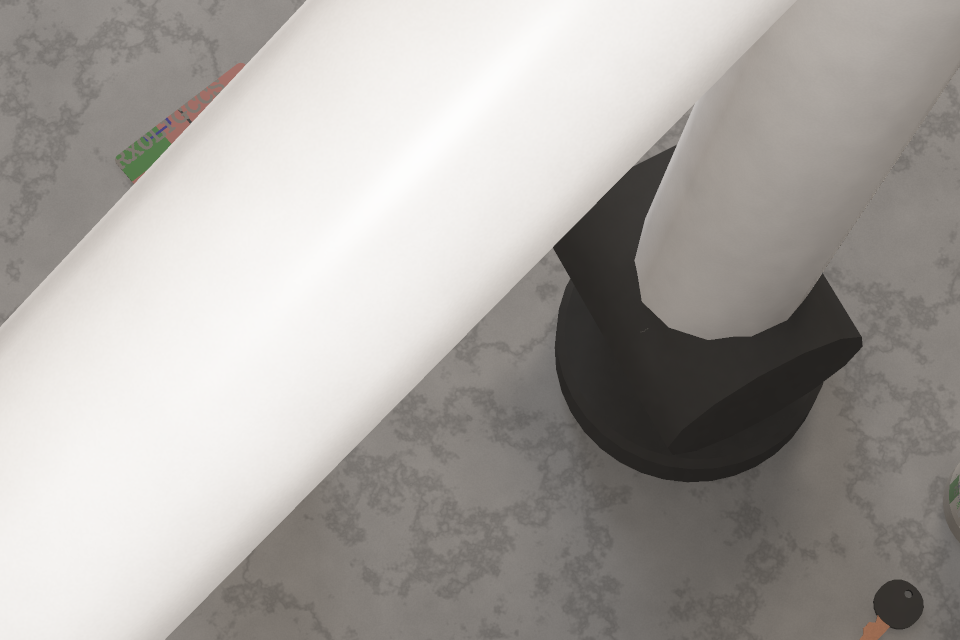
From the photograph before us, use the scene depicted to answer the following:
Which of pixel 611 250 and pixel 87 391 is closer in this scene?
pixel 87 391

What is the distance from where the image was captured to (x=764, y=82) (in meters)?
0.736

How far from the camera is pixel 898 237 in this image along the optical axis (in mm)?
1092

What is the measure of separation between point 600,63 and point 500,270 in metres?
0.053

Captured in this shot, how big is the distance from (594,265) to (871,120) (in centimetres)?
25.1

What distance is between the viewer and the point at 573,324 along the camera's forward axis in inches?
41.03

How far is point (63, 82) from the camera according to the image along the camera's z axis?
1121 millimetres

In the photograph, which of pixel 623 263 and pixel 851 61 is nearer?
pixel 851 61

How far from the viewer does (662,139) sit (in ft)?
3.640

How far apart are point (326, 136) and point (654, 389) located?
52.1 cm

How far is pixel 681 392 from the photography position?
937mm

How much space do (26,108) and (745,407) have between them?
41.7 cm

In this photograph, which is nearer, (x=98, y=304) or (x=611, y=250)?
(x=98, y=304)

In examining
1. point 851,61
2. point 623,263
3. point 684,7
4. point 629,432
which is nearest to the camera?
point 684,7

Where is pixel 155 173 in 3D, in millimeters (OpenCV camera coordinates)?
(-72, -33, 473)

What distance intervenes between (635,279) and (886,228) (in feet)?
0.676

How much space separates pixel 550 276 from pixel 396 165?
2.121 ft

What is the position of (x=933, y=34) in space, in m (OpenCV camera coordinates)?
(0.143, -0.090, 0.671)

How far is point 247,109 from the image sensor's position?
1.500ft

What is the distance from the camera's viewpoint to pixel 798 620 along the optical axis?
3.387ft

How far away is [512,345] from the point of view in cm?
107.6

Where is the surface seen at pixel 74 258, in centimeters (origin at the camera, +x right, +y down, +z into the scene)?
(-9.1, -1.4, 47.8)

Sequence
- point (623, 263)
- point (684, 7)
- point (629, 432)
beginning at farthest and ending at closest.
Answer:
point (629, 432) > point (623, 263) > point (684, 7)
